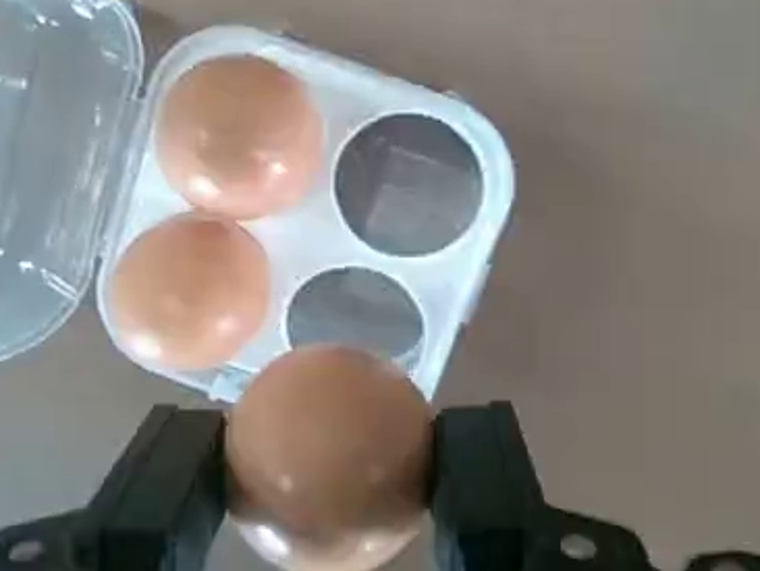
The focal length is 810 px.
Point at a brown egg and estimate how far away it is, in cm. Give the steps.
Position in the image: (237, 125)
Edges: (156, 138), (322, 138)
Apparent size = 322 - 156 = 166 px
Real size: about 4.2 cm
Distance = focal length * real size / apparent size = 810 * 4.2 / 166 = 20.5 cm
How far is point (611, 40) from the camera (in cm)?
23.8
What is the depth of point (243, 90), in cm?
19.9
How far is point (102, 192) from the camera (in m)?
0.223
